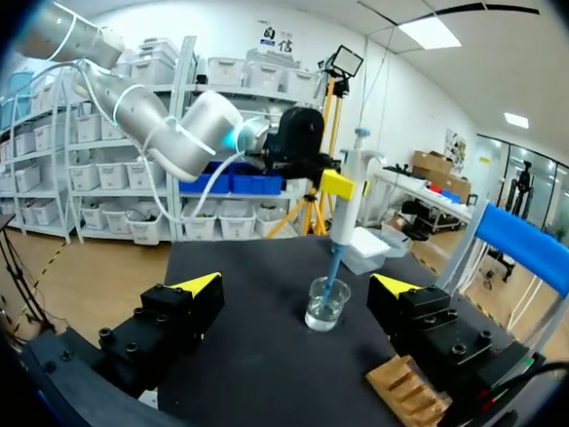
1. The point at [138, 138]: less than 0.46 metres from camera? (yes/no)
yes
2. What's the length of the vector from the point at [436, 68] to the point at [323, 45]?
1.96 metres
3. Tell me how far into the scene the point at [365, 262] sits, measured from the camera.
0.47 metres
4. Estimate the distance from the camera to the point at [267, 58].
1.69 metres
5. What depth does the camera see the point at [323, 45] at?
1.77 metres
6. depth from camera for the point at [392, 40]
1.70 metres
7. What's the straight distance from the point at [365, 262] over to the point at [267, 58]?
2.16 metres
